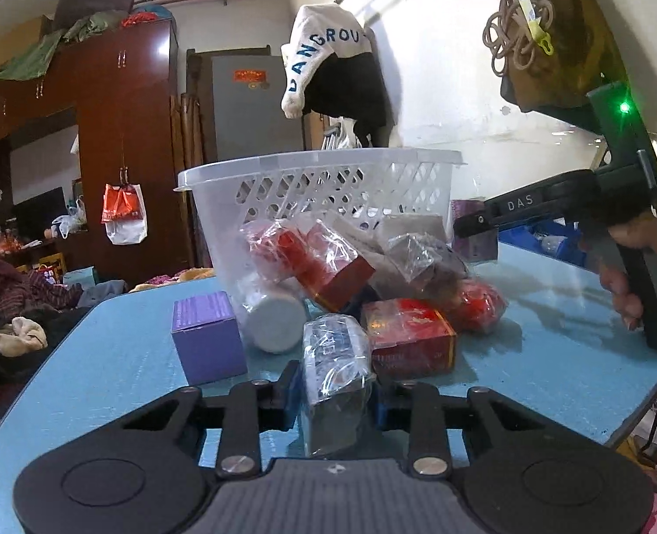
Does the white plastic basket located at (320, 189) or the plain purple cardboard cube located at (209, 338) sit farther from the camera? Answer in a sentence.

It would be the white plastic basket.

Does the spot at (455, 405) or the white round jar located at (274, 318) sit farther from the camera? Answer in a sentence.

It would be the white round jar located at (274, 318).

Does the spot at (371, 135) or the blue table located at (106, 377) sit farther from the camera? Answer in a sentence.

It would be the spot at (371, 135).

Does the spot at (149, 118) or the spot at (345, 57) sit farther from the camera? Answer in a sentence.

It would be the spot at (149, 118).

